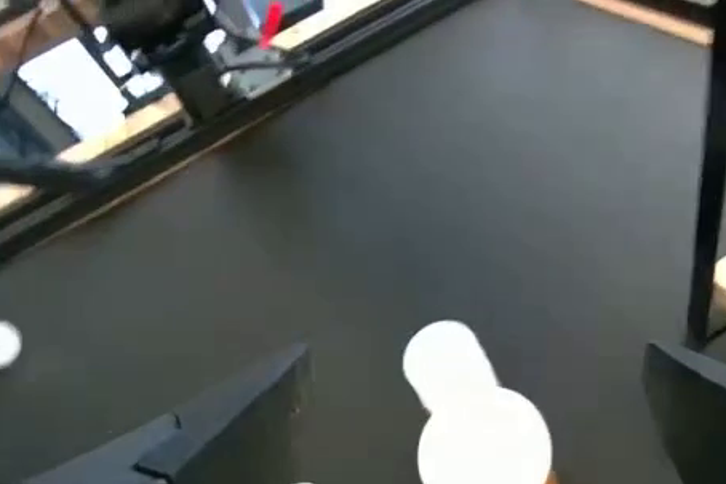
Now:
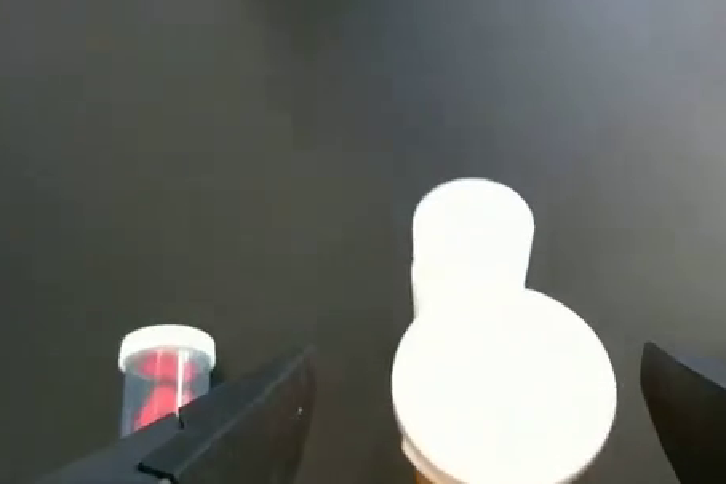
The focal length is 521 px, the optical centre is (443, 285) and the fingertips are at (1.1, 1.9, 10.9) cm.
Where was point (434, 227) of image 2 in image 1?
[420, 365]
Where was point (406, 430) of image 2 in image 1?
out of view
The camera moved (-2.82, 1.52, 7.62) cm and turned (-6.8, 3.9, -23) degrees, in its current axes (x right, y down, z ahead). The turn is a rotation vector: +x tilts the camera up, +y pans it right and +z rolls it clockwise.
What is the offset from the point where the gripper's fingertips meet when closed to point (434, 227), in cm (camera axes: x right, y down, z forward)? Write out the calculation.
In image 1: (420, 365)
Lens distortion: small
Without the rotation = (420, 365) rotated by (6.8, -3.9, 23) degrees = (368, 282)
Disparity in x = 368 - 434 = -66 px
Pixels from centre = 368 - 443 = -75 px
Depth = (focal length * move right - pixels from centre * move ahead) / disparity = (521 * (-2.82) - (-75) * 7.62) / (-66) = (-1469.22 - (-571.5)) / (-66) = -897.72 / (-66) = 13.6 cm
Right of the camera = (x - centre x) * depth / focal length = (434 - 443) * 13.6 / 521 = -0.2 cm
Down from the camera = (y - centre y) * depth / focal length = (227 - 285) * 13.6 / 521 = -1.5 cm
Offset = (right, down, depth) - fingertips = (-0.2, -1.5, 13.6) - (1.1, 1.9, 10.9) = (-1.3, -3.4, 2.7) cm
If I closed now, would that point be between the fingertips? no
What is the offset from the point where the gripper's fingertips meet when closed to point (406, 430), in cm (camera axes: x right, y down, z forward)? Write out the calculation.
In image 1: out of view, so can't triangulate
Estimated depth ~ 9.8 cm
Right of the camera = (x - centre x) * depth / focal length = (406 - 443) * 9.8 / 521 = -0.7 cm
Down from the camera = (y - centre y) * depth / focal length = (430 - 285) * 9.8 / 521 = 2.7 cm
Offset = (right, down, depth) - fingertips = (-0.7, 2.7, 9.8) - (1.1, 1.9, 10.9) = (-1.8, 0.8, -1.1) cm
If I closed now, would that point be between the fingertips? yes
